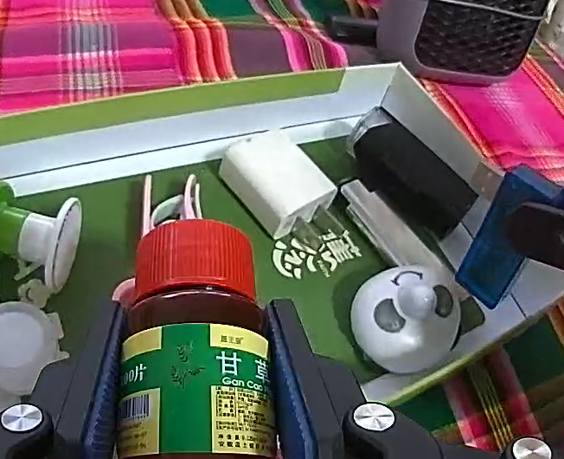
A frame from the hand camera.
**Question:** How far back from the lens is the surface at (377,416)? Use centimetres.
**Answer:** Looks like 8.4 cm.

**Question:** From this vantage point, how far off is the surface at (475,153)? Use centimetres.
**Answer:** Roughly 24.0 cm.

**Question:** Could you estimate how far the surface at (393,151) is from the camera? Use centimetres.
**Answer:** Roughly 23.8 cm.

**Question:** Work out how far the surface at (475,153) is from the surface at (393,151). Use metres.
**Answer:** Somewhere around 0.041 m.

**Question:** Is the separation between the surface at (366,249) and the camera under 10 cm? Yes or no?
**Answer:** No.

